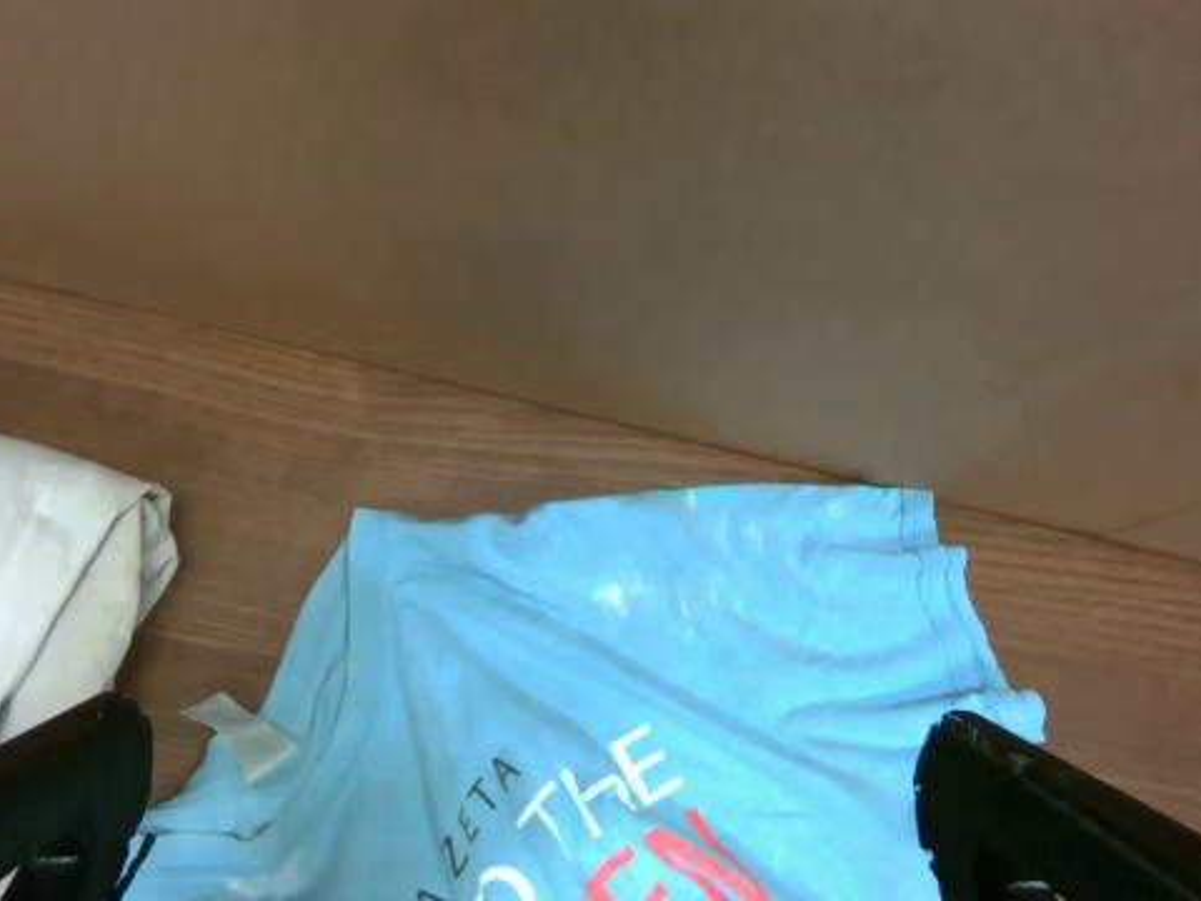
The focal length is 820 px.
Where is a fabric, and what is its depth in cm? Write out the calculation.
Pixel: (614, 689)
Opposite edges: (270, 695), (1013, 690)
Size in pixels = sqrt((1013 - 270)^2 + (695 - 690)^2) = 743 px
Physical size ≈ 38.1 cm
Distance from the camera = focal length * physical size / size in pixels = 820 * 38.1 / 743 = 42.0 cm
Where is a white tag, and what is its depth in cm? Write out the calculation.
Pixel: (256, 742)
Opposite edges: (209, 698), (273, 765)
Size in pixels = sqrt((273 - 209)^2 + (765 - 698)^2) = 93 px
Physical size ≈ 4.5 cm
Distance from the camera = focal length * physical size / size in pixels = 820 * 4.5 / 93 = 39.7 cm
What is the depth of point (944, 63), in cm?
19.8
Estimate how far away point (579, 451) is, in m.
0.454
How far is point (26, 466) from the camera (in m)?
0.345
